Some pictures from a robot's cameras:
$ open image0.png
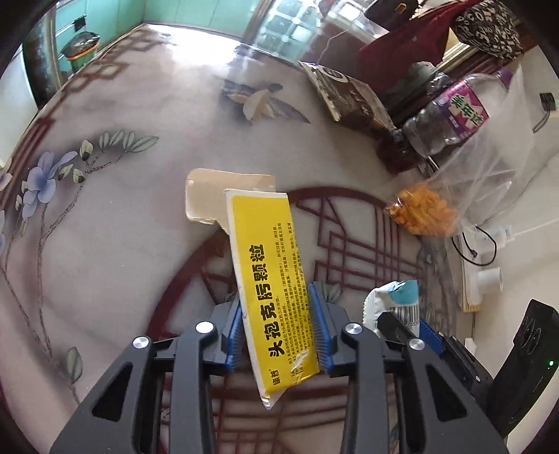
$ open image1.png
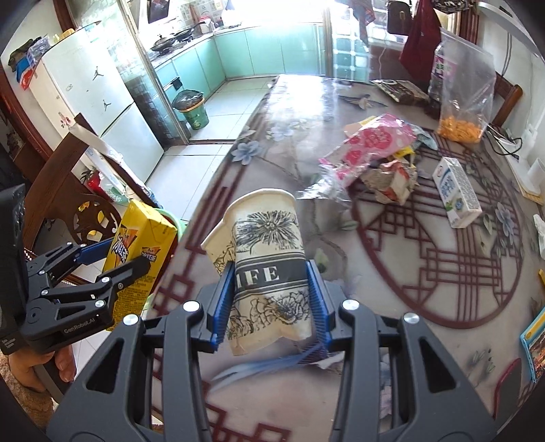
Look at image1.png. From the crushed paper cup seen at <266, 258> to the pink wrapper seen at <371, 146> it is 10.7 inches.
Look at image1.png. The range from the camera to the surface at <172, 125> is 62.4 inches.
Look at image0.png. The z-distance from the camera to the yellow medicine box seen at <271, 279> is 4.1 inches.
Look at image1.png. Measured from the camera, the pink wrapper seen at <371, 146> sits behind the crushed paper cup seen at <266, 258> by 7.2 inches.
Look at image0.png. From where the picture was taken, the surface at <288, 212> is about 4.9 inches away.
